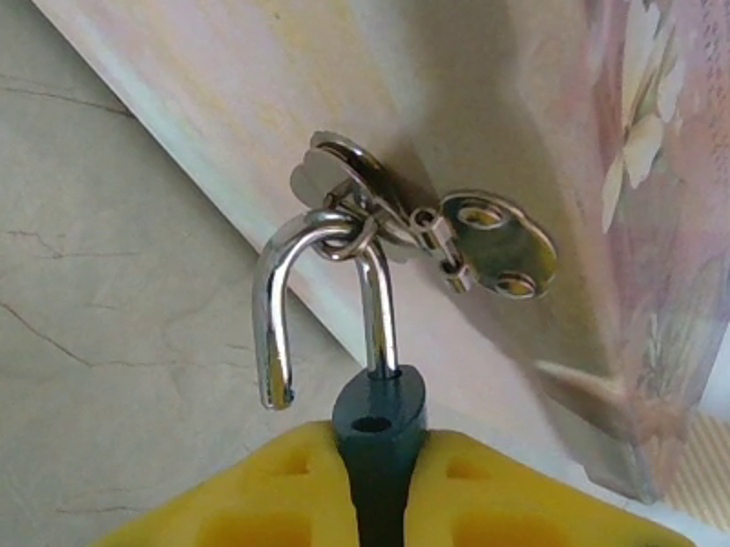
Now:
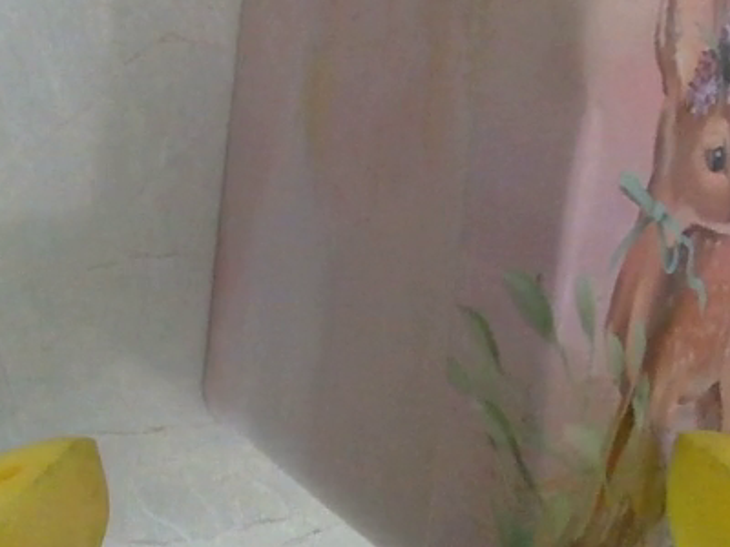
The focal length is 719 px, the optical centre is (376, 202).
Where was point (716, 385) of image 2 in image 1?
moved
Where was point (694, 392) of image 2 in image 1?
moved
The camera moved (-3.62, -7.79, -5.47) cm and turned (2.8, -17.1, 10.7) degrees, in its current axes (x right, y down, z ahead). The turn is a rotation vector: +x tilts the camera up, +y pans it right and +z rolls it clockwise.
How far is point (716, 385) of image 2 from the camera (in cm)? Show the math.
Same point in image 1: it moved, so can't triangulate
Depth by eye ~ 9.7 cm
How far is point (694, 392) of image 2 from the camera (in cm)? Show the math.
Same point in image 1: it moved, so can't triangulate
Depth by eye ~ 9.3 cm
